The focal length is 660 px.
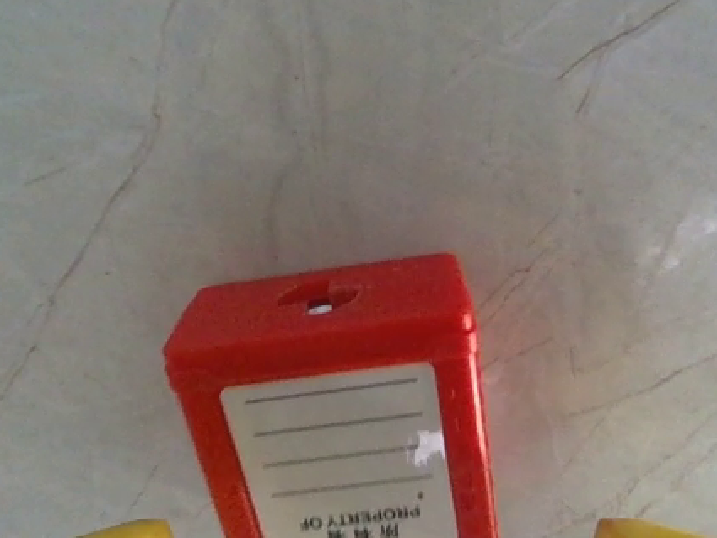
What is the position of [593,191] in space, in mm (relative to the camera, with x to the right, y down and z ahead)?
(32, -11, 91)

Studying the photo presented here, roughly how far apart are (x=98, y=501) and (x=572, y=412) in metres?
0.083

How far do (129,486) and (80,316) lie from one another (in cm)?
3.3

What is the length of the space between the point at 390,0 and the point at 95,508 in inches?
3.78

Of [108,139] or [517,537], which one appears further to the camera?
[517,537]

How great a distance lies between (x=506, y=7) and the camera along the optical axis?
0.272 feet

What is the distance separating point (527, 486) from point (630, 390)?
2.4cm

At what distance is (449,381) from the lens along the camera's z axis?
3.15 inches

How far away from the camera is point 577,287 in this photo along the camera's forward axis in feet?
0.316

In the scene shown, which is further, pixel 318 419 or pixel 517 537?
pixel 517 537

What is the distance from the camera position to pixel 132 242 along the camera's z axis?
9.6cm

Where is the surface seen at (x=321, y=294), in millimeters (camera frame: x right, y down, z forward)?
(-5, 4, 93)

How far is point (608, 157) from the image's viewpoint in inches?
3.51

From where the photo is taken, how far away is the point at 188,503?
0.114 meters

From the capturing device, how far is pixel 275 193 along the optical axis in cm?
9.3

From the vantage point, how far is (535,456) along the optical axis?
0.108 m

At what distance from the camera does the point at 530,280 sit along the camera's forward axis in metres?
0.096

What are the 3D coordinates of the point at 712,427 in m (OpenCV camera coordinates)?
(0.058, 0.026, 0.104)

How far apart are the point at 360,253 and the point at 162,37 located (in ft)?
0.125

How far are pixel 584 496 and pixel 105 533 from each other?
0.076 metres
